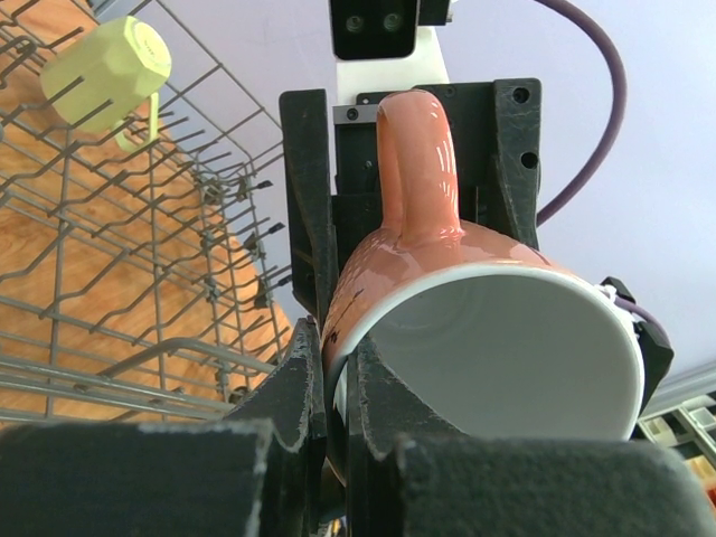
- the surface at (555, 352) or the surface at (416, 124) nearer to camera
= surface at (416, 124)
- the surface at (632, 363) or the surface at (222, 322) nearer to camera
= surface at (632, 363)
- the surface at (681, 243) or the surface at (137, 145) nearer to camera
= surface at (137, 145)
- Depth reading at the surface at (218, 123)? In centimetres, please. Number only.
= 80.0
- Using depth, how far is the surface at (137, 145) from the surface at (632, 363)? In centimetres, please. Number only.
= 53.6
- Between the surface at (555, 352) and the surface at (218, 123), what's the distance? In centimetres, please. Number only.
= 76.6
- The surface at (222, 322) and the surface at (416, 124): distance? In centimetres, please. Number only.
= 53.4
